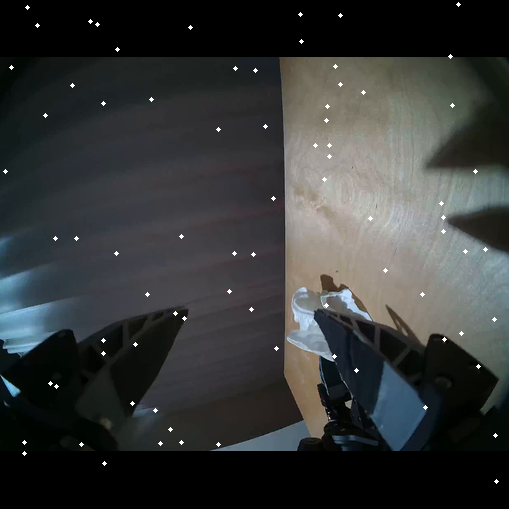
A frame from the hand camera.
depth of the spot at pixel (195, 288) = 111.6 cm.
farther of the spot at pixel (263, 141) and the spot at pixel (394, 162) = The spot at pixel (263, 141).
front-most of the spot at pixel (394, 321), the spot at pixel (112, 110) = The spot at pixel (394, 321).
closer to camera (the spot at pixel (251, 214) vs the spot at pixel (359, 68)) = The spot at pixel (359, 68).
